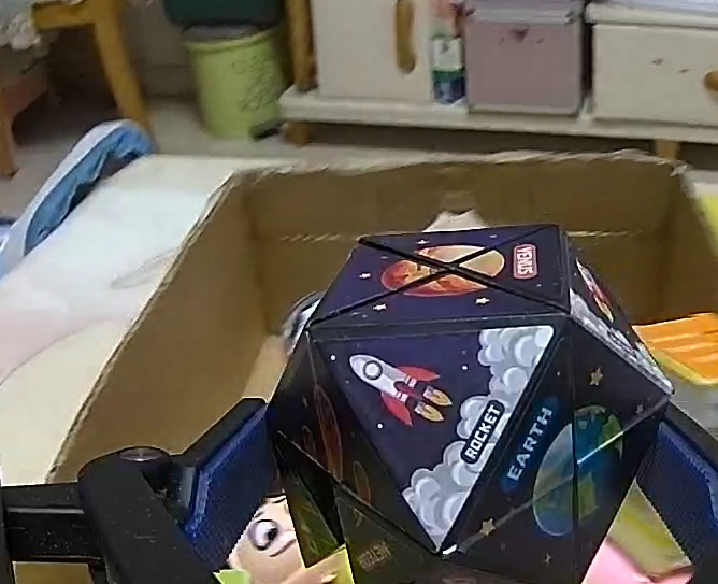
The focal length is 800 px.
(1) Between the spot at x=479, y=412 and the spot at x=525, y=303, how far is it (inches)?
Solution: about 0.8 inches
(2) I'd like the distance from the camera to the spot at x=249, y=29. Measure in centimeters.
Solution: about 146.2 centimeters
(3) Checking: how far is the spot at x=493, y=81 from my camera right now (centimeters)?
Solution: about 128.1 centimeters
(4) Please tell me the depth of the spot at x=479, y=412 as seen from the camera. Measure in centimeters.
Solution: about 12.0 centimeters
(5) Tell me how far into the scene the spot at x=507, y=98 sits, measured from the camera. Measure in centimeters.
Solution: about 128.9 centimeters
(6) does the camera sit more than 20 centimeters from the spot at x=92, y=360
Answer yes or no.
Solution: yes
